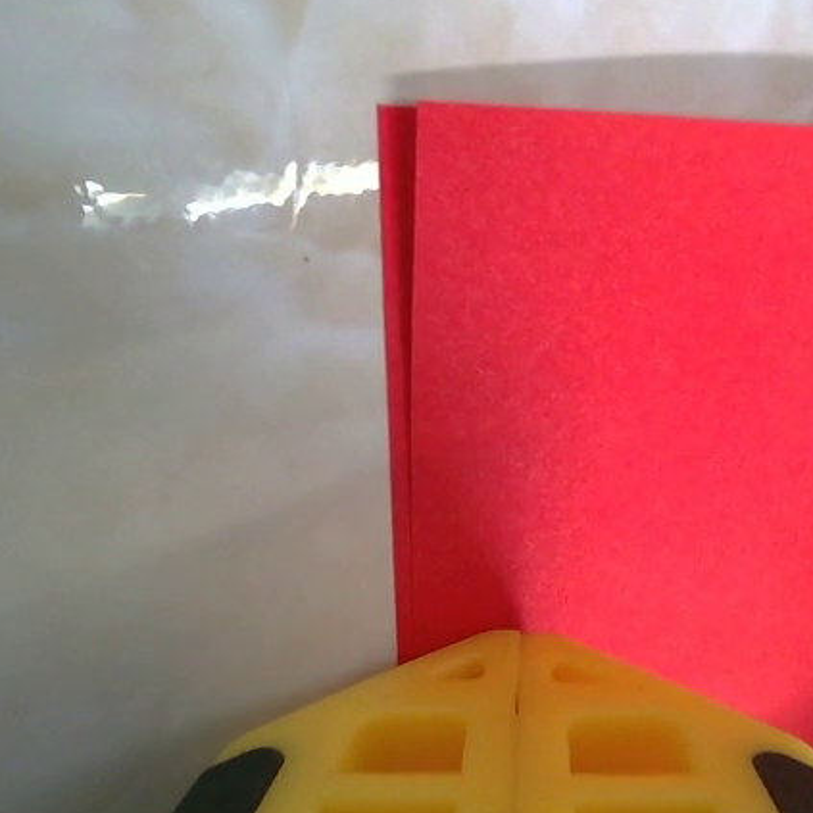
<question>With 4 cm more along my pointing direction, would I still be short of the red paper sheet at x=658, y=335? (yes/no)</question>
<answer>No.</answer>
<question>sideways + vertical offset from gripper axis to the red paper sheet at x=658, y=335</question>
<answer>Right by 1.7 cm, then up by 3.8 cm.</answer>
